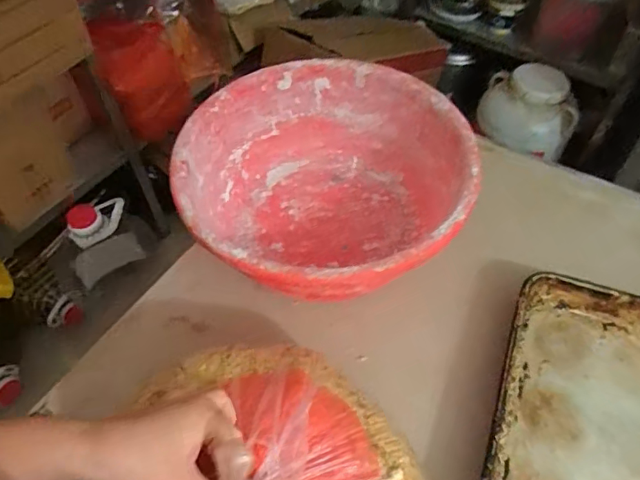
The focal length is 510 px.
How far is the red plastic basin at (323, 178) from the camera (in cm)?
70.1
